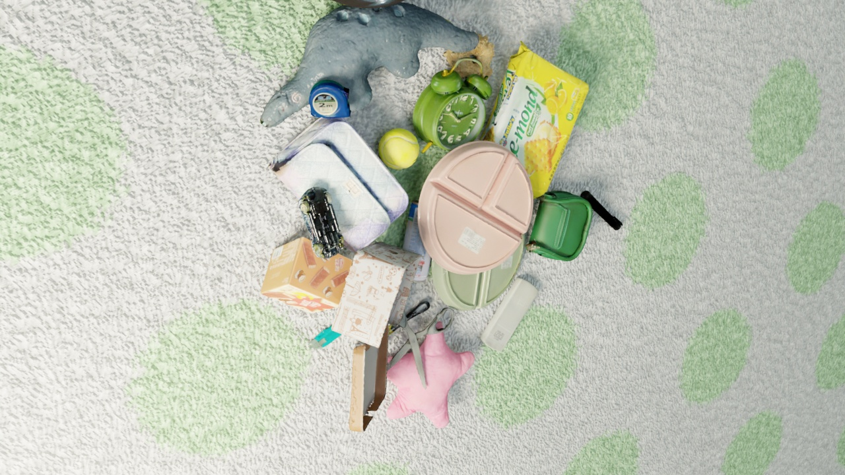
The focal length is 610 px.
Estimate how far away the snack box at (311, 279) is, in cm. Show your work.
Edges: (268, 262), (344, 287)
True size ≈ 12.1 cm
Size in pixels = √((344 - 268)² + (287 - 262)²) = 80 px
Depth = focal length × true size / size in pixels = 610 × 12.1 / 80 = 92.3 cm
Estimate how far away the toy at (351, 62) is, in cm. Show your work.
Edges: (260, 121), (450, 22)
True size ≈ 31.2 cm
Size in pixels = √((450 - 260)² + (121 - 22)²) = 214 px
Depth = focal length × true size / size in pixels = 610 × 31.2 / 214 = 88.9 cm
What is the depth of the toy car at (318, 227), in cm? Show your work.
Edges: (309, 188), (332, 257)
True size ≈ 10.5 cm
Size in pixels = √((332 - 309)² + (257 - 188)²) = 73 px
Depth = focal length × true size / size in pixels = 610 × 10.5 / 73 = 87.7 cm
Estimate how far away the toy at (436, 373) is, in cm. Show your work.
Edges: (440, 331), (404, 417)
True size ≈ 16.9 cm
Size in pixels = √((440 - 404)² + (417 - 331)²) = 93 px
Depth = focal length × true size / size in pixels = 610 × 16.9 / 93 = 110.8 cm
